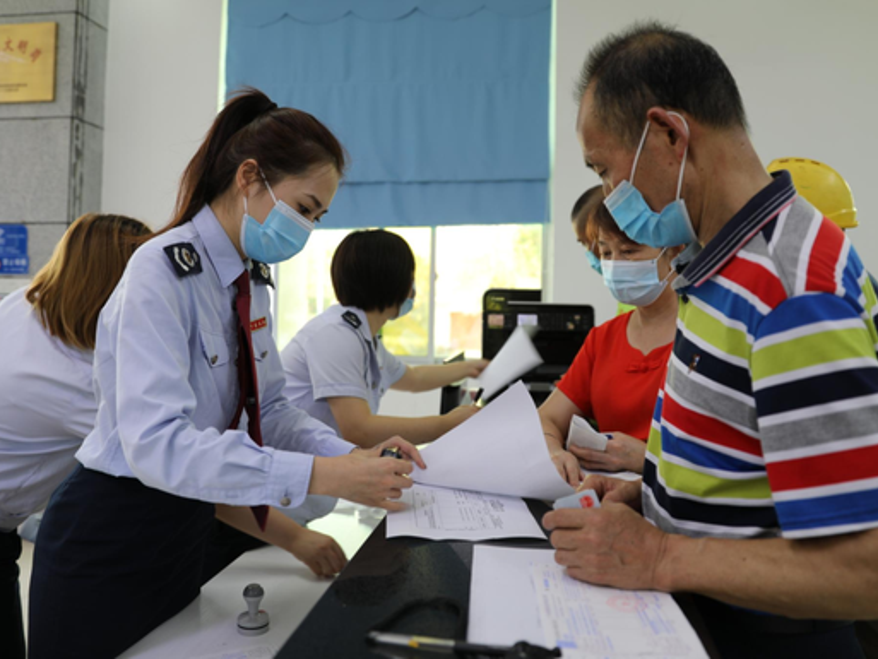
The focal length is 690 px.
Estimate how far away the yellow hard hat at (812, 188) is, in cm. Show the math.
Edge pixels: (772, 160), (857, 226)
Physical size ≈ 25.4 cm
Apparent size = √((857 − 772)² + (226 − 160)²) = 108 px
Depth = focal length × physical size ÷ apparent size = 690 × 25.4 ÷ 108 = 162.3 cm
